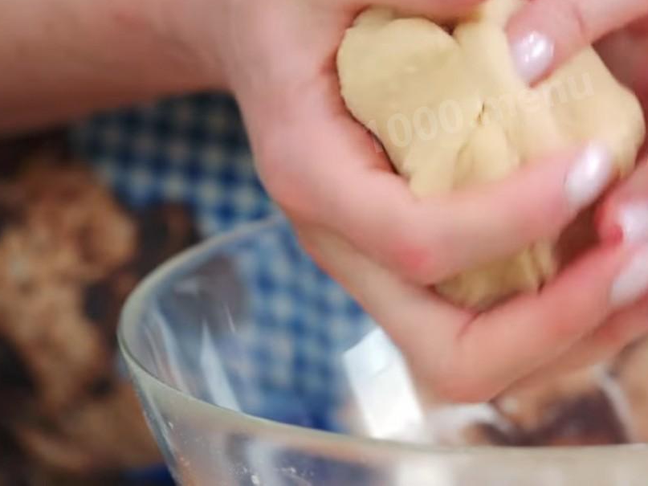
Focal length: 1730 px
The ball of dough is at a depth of 45 cm.
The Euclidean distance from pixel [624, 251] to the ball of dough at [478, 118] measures 5 cm.
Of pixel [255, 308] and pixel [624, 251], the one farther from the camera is pixel [255, 308].
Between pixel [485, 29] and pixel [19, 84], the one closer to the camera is pixel [485, 29].
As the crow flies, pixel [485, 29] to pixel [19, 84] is 24 cm.
